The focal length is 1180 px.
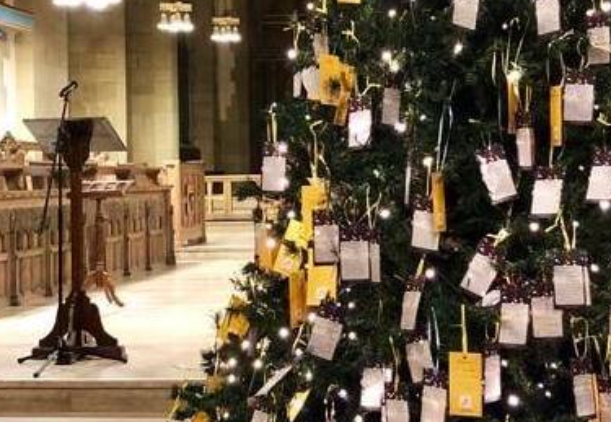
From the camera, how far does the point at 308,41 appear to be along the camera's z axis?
10.4 ft

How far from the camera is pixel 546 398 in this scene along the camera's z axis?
2768 mm

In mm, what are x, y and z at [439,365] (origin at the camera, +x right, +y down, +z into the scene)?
(315, 364, 2781)

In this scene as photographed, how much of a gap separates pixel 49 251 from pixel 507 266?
655 cm

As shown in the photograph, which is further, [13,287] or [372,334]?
[13,287]

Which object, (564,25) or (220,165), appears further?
(220,165)

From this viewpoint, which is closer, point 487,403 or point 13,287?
point 487,403

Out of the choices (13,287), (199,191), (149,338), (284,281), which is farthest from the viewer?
(199,191)

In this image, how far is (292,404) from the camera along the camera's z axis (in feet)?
9.55

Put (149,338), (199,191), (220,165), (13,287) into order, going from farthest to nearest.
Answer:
(220,165), (199,191), (13,287), (149,338)

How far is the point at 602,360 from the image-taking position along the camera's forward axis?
272cm

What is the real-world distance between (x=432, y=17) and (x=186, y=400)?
4.13 ft

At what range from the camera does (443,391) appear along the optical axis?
2.73m

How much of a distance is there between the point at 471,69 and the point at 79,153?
322cm

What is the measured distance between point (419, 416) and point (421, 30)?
3.07ft

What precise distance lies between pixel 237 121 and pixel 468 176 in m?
20.4

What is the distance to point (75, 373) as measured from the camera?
17.3 feet

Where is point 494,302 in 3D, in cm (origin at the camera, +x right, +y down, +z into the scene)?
(44, 21, 273)

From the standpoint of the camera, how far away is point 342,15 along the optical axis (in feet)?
10.2

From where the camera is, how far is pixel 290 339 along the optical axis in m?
3.13

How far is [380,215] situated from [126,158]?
15.2m

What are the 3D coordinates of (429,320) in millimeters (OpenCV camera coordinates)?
(296, 260, 2818)

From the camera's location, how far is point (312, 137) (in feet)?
10.1
